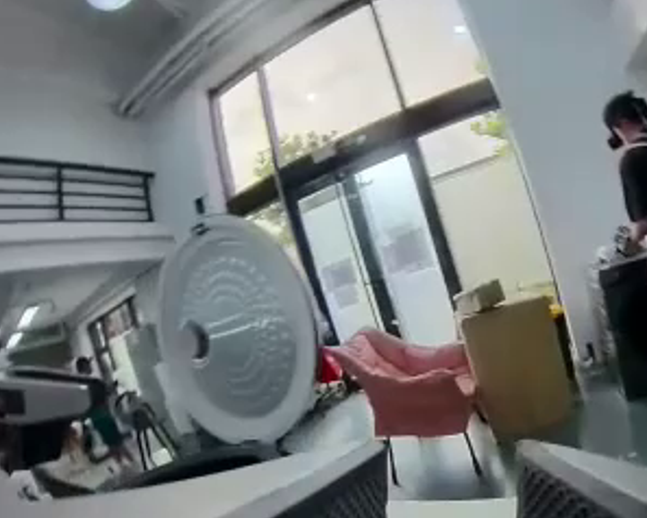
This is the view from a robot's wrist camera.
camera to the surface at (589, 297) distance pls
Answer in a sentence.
The surface at (589, 297) has a depth from the camera of 203.5 cm.

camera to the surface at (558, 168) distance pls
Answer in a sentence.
The surface at (558, 168) has a depth from the camera of 218.0 cm.

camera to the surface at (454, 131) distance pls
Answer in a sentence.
The surface at (454, 131) has a depth from the camera of 295.6 cm.

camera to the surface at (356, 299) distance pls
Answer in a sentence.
The surface at (356, 299) has a depth from the camera of 359.9 cm.

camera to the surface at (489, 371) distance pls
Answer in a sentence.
The surface at (489, 371) has a depth from the camera of 158.6 cm.

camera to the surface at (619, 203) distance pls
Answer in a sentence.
The surface at (619, 203) has a depth from the camera of 188.7 cm.

